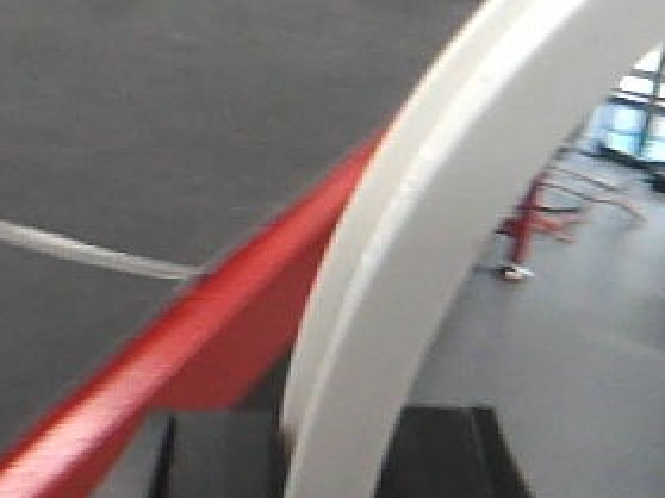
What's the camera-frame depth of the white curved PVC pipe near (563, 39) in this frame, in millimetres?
Estimated at 90 mm.
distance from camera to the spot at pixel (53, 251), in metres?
I'd say 0.79 m.
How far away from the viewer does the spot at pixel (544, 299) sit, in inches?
It's 158 in away.
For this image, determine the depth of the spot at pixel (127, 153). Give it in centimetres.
About 95 cm.
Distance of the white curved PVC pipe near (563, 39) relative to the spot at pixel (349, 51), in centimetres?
That's roughly 131 cm.
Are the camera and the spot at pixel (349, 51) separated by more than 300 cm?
no
